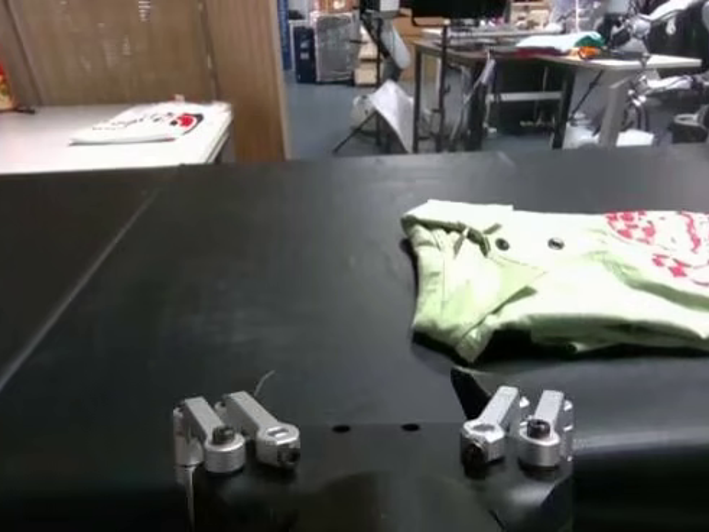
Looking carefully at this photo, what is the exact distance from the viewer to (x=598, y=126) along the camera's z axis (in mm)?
3015

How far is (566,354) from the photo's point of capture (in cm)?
33.7

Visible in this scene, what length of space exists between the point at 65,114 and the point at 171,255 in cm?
85.6

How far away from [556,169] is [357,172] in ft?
0.95

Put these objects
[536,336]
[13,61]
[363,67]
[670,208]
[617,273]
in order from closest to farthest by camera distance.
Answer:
[536,336] → [617,273] → [670,208] → [13,61] → [363,67]

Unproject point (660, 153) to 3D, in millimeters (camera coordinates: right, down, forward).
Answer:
(481, -176, 748)

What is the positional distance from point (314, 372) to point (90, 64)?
1.37m

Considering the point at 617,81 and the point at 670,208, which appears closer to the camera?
the point at 670,208

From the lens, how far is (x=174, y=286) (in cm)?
42.9

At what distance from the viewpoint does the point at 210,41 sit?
136.4cm

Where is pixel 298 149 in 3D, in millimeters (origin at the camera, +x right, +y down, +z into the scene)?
(-438, -901, 3686)

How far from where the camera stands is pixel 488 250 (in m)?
0.41

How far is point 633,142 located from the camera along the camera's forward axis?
9.260 feet

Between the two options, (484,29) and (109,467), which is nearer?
(109,467)

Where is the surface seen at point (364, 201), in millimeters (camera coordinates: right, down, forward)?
(12, -80, 596)

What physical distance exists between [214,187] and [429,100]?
3.41m

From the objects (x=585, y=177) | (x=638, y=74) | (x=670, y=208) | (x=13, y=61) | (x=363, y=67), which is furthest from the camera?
(x=363, y=67)

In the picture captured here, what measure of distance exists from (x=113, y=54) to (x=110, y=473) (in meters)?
1.39

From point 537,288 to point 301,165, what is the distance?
17.93 inches

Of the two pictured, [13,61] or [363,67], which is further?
[363,67]

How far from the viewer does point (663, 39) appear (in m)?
2.53

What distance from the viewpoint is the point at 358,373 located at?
0.33 metres

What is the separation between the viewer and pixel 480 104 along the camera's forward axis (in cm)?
229.3
